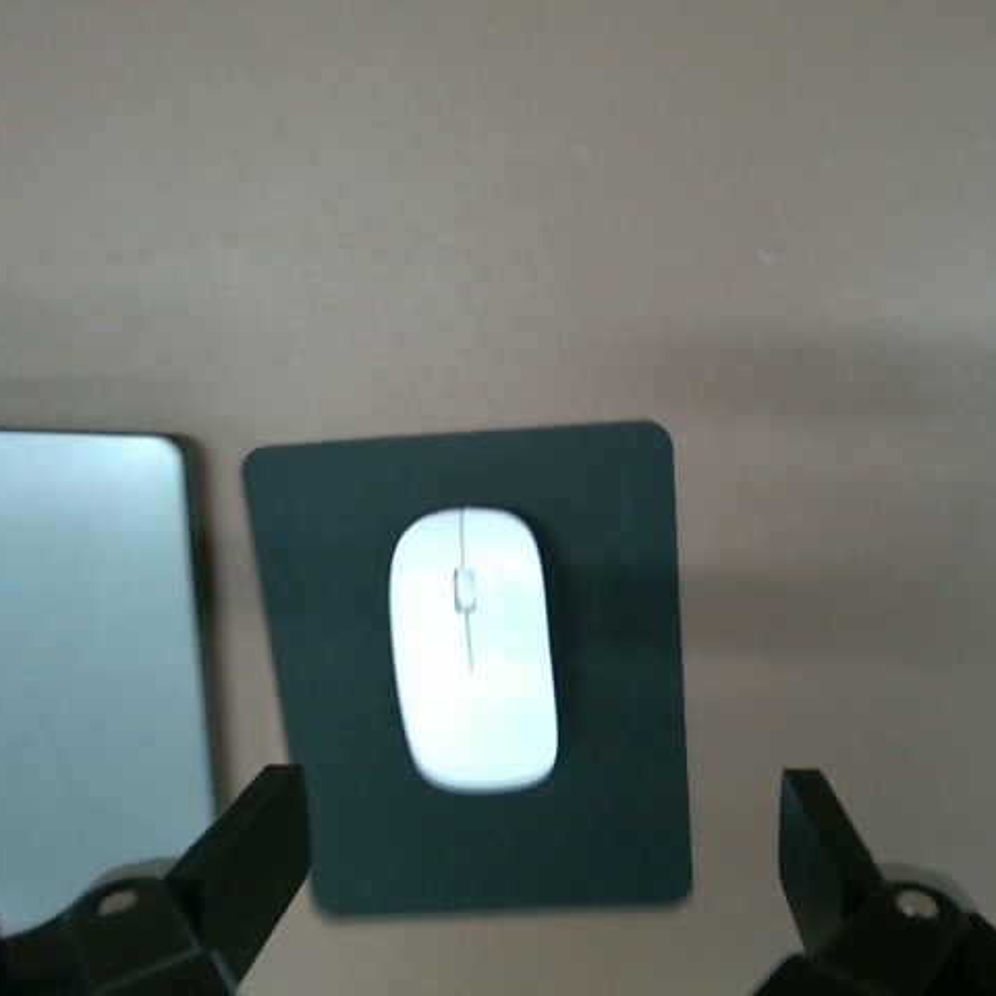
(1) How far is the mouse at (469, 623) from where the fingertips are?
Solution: about 0.140 m
